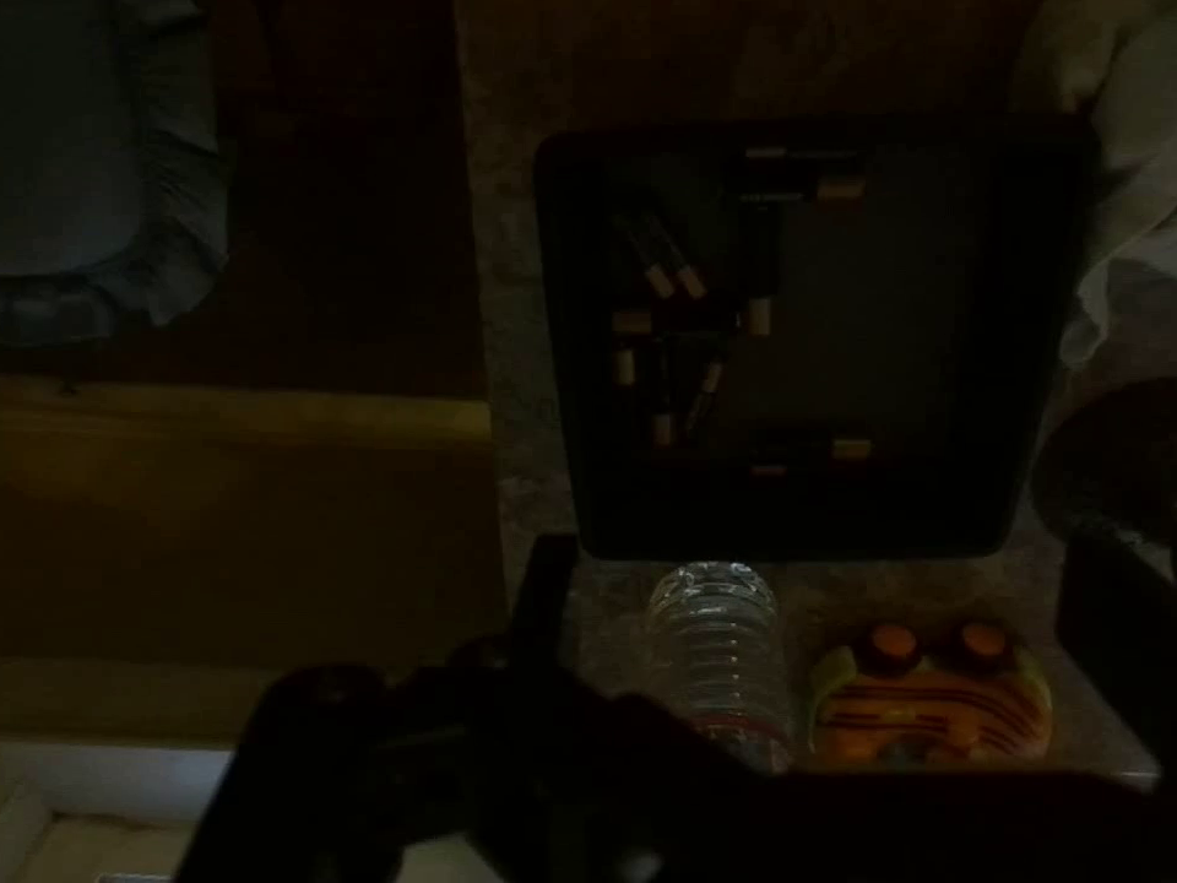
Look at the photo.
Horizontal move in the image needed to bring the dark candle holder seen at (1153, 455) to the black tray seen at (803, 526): left.
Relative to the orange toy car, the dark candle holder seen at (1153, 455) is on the right in the image.
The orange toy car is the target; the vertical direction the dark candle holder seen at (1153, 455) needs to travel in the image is down.
